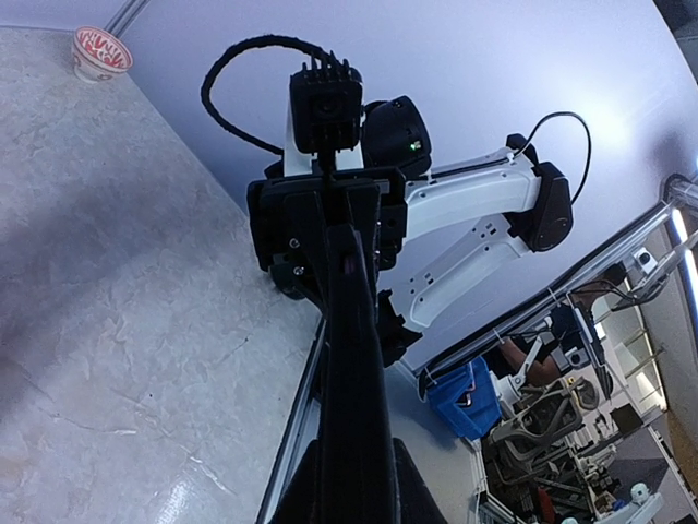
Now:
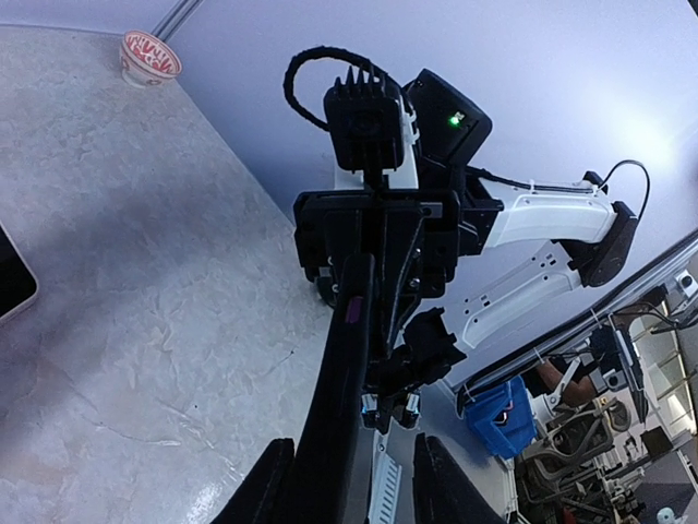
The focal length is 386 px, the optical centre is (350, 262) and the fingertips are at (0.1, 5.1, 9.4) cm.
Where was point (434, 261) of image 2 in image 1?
[385, 234]
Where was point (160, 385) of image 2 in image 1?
[115, 375]
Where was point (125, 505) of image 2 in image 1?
[86, 496]
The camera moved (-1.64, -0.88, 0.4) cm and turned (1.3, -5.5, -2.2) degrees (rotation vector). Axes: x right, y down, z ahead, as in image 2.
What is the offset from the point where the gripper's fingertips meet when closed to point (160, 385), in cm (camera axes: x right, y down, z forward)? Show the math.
In image 1: (115, 375)
Lens distortion: too large to triangulate
Depth ≈ 29.5 cm
Right of the camera ≈ -16.4 cm
Down from the camera ≈ 10.6 cm
Offset = (right, down, depth) - fingertips = (-16.4, 10.6, 29.5) - (0.1, 5.1, 9.4) = (-16.5, 5.5, 20.1) cm
Between the fingers? no
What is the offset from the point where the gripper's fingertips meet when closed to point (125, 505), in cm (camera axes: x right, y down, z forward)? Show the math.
In image 1: (86, 496)
Lens distortion: significant, but it mostly cancels in the depth
With the camera's turn undone = (86, 496) rotated by (-1.3, 5.5, 2.2) degrees = (126, 485)
Parallax in y = 485 - 505 = -20 px
Pixels from centre = 485 - 262 = 223 px
Depth = (focal length · move down - pixels from centre · move ahead) / parallax = (386 · (-0.88) - 223 · 0.4) / (-20) = (-339.68 - 89.2) / (-20) = -428.88 / (-20) = 21.4 cm
Right of the camera ≈ -16.8 cm
Down from the camera ≈ 18.2 cm
Offset = (right, down, depth) - fingertips = (-16.8, 18.2, 21.4) - (0.1, 5.1, 9.4) = (-16.9, 13.1, 12.0) cm
Between the fingers? no
